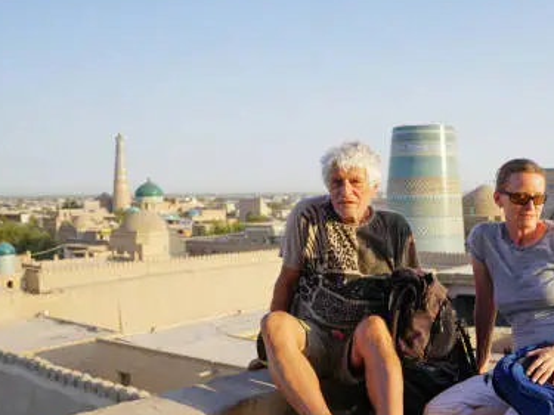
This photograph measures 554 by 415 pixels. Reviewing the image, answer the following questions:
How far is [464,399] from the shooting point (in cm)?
223

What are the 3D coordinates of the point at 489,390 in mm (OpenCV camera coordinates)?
(644, 554, 2214)

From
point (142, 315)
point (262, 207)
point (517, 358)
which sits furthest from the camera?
point (262, 207)

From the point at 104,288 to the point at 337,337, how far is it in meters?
11.8

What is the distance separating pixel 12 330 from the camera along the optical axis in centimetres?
1075

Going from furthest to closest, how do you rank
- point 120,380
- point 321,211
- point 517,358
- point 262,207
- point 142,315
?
point 262,207
point 142,315
point 120,380
point 321,211
point 517,358

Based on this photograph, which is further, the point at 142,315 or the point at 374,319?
the point at 142,315

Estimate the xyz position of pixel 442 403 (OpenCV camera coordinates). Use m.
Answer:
(0.51, 0.60, 2.25)

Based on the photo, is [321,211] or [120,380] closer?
[321,211]

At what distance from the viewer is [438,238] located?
18232mm

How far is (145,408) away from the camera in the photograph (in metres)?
2.38

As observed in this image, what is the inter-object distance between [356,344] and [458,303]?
10372mm

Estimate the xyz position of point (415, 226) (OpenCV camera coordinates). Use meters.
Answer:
(3.46, 0.48, 18.24)

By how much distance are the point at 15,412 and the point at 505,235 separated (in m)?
5.58

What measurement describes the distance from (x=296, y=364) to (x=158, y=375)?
278 inches

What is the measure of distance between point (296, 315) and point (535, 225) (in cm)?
88

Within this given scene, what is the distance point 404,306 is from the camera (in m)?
2.41

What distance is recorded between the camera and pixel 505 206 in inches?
97.2

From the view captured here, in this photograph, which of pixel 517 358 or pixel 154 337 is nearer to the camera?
pixel 517 358

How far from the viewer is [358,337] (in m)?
2.31

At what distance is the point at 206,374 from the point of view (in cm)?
840

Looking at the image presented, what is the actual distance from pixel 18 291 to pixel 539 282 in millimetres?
10704

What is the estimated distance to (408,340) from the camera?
2402 millimetres
